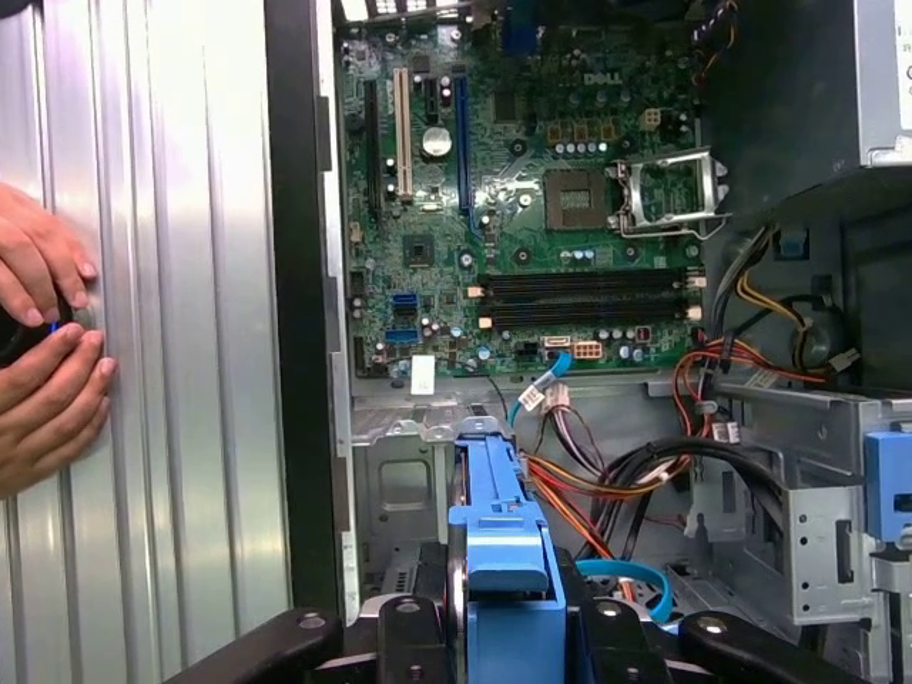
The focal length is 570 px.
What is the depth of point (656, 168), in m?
0.389
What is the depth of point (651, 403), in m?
0.404
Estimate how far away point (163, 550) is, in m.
0.405
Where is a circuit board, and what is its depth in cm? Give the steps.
Pixel: (479, 148)
Opposite edges: (518, 55), (527, 370)
Size in the image = √((527 − 518)² + (370 − 55)²) = 315 px
Real size ≈ 21.9 cm
Depth = focal length × real size ÷ size in the image = 570 × 21.9 ÷ 315 = 39.6 cm
